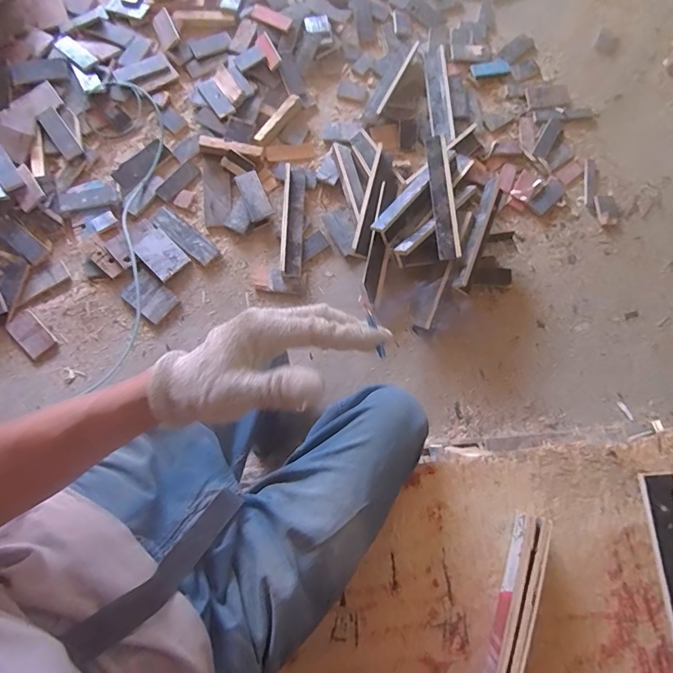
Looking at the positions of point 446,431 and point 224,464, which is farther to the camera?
point 446,431

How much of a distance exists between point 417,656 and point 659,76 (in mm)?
1977

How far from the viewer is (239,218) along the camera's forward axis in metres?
1.439

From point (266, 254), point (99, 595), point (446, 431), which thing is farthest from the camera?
point (266, 254)

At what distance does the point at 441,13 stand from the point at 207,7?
882mm

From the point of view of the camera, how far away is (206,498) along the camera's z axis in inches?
21.16

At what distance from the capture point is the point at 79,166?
152.5cm

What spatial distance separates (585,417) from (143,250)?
1.463 meters

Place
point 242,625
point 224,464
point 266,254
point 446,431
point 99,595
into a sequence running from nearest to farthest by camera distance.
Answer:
point 99,595
point 242,625
point 224,464
point 446,431
point 266,254

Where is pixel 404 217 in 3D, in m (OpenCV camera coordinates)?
(0.213, -0.373, 1.374)

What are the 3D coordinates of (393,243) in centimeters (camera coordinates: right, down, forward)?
(18.0, -29.2, 138.1)

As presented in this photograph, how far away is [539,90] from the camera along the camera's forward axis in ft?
5.187

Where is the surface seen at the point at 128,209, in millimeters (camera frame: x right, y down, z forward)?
(-700, -426, 1477)

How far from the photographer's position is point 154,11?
163.1 centimetres

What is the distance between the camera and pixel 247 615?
46.6 centimetres

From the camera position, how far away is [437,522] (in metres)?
0.618

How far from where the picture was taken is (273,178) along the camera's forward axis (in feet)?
4.946

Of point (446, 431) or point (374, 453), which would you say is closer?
point (374, 453)

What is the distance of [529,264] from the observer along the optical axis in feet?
4.644

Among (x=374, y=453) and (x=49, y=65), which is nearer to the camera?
(x=374, y=453)

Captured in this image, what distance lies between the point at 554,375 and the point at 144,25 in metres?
1.916

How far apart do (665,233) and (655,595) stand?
1308mm

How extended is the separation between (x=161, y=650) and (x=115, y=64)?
6.053 feet
